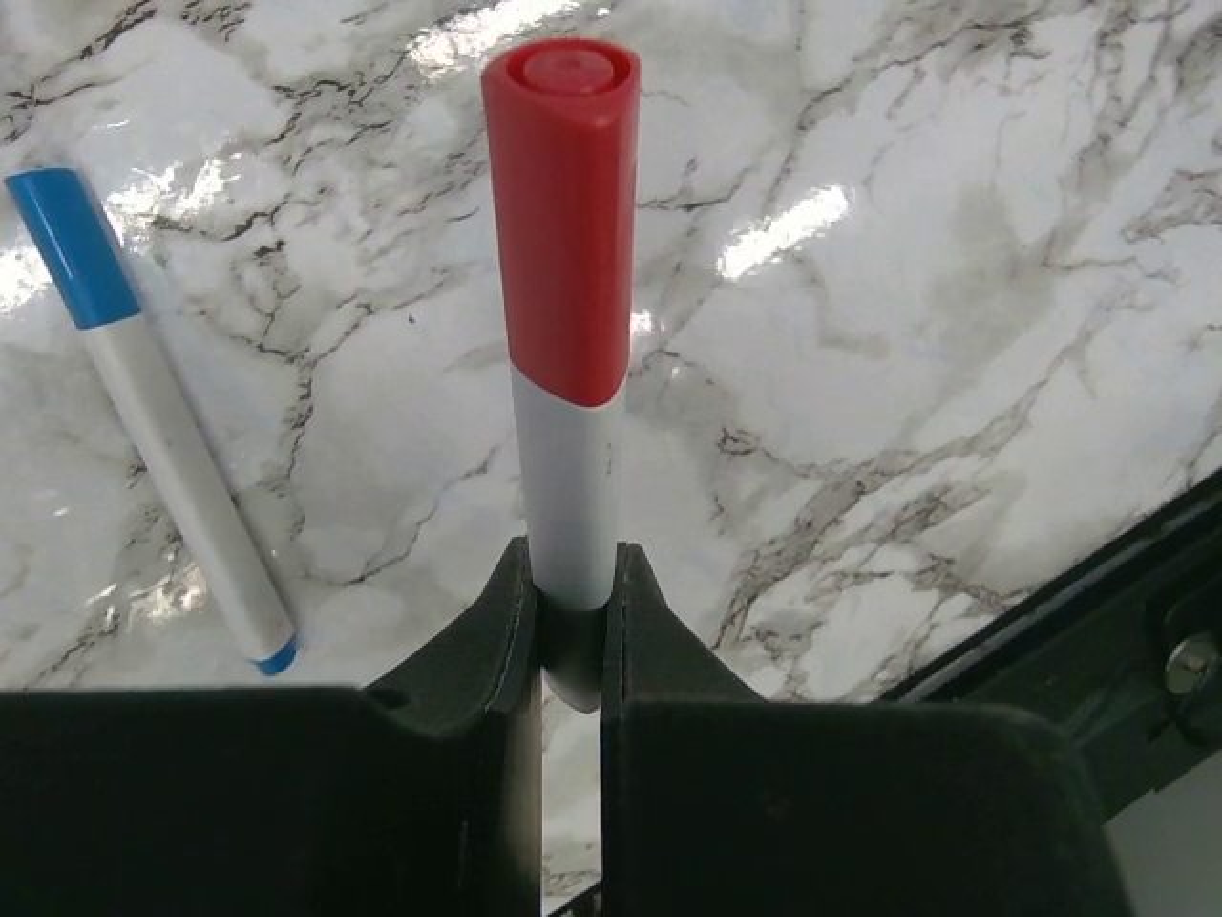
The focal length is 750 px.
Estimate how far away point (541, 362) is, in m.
0.07
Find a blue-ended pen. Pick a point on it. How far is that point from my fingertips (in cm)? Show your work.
Where the fingertips would meet: pixel (584, 562), depth: about 14.9 cm
Blue-ended pen: pixel (62, 211), depth: about 14.7 cm
Ahead = object depth - fingertip depth = 14.7 - 14.9 = -0.2 cm
Right of the fingertips: about -10.4 cm
Down from the fingertips: about -7.0 cm
Straight-line distance = sqrt(ahead^2 + right^2 + down^2) = sqrt((-0.2)^2 + (-10.4)^2 + (-7.0)^2) = 12.5 cm
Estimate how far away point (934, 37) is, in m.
0.20
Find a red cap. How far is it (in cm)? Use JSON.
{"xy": [562, 96], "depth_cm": 5.5}
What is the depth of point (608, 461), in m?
0.09
